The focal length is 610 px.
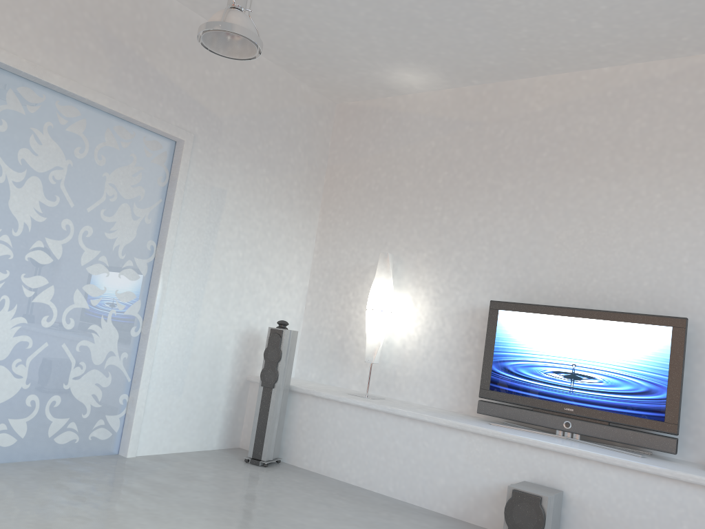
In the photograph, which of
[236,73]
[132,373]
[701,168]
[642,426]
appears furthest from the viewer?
[236,73]

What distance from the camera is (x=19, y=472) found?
3808 millimetres

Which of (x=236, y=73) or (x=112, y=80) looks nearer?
(x=112, y=80)

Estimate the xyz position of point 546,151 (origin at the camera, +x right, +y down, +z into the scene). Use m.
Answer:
(1.58, -0.92, 4.96)

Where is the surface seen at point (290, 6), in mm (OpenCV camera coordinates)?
(-462, -1934, 4579)

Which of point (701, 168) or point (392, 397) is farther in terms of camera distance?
point (392, 397)

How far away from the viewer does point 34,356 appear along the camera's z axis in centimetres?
409

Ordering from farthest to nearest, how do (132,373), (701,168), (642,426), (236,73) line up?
(236,73)
(132,373)
(701,168)
(642,426)

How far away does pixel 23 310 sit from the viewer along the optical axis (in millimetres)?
4010

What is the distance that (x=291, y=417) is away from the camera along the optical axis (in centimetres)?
523

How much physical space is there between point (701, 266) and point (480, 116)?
2184mm

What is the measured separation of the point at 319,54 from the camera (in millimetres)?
5313

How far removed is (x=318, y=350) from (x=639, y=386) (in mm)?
2937

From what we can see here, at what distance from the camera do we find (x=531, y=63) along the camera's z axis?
16.1 ft

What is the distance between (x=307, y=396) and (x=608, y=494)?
245 centimetres

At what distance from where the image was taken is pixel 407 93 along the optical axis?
585 centimetres

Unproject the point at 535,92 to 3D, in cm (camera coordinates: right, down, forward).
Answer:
(153, -144, 511)

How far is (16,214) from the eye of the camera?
395cm

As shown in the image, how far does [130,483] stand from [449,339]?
106 inches

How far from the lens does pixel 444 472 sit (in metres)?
4.34

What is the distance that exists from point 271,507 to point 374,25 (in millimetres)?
3532

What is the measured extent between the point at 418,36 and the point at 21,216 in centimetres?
314

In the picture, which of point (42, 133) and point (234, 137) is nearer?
point (42, 133)
